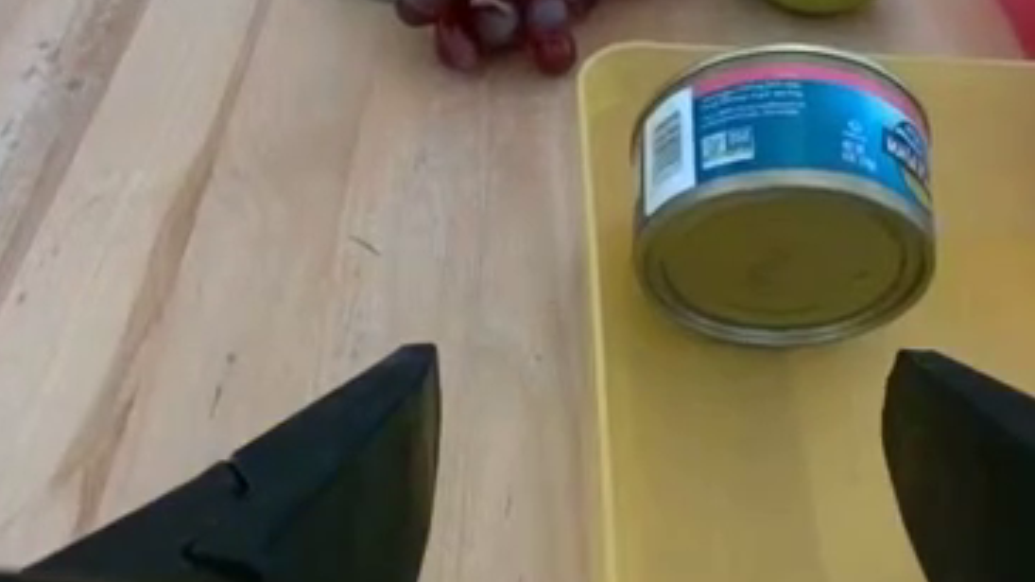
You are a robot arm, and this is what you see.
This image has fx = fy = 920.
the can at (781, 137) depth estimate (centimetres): 22.5
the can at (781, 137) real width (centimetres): 7.4
